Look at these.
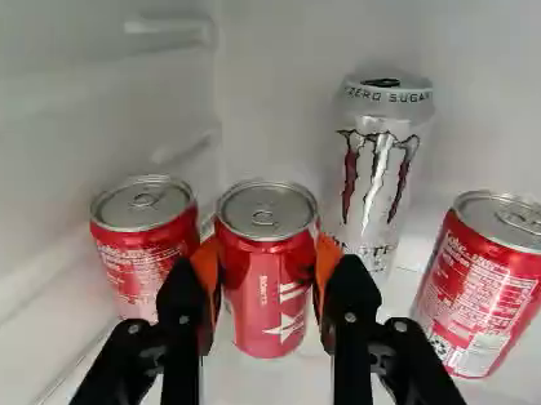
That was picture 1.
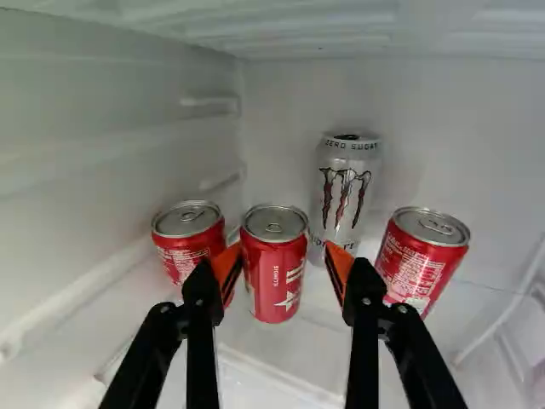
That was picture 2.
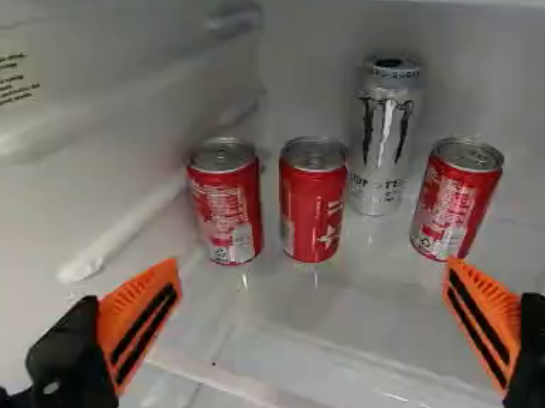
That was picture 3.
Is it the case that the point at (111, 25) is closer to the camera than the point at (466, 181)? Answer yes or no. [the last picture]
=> yes
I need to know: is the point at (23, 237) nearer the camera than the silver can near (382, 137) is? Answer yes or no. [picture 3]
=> yes
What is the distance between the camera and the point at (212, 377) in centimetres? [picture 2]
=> 8.5 centimeters
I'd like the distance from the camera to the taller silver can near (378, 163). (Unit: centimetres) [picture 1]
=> 18.9 centimeters
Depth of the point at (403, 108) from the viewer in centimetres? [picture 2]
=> 20.6 centimeters
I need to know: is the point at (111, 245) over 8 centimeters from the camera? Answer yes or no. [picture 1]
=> yes
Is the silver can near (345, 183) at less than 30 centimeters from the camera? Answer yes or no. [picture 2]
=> yes
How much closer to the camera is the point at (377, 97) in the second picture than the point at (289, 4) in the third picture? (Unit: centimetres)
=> 12.1 centimeters
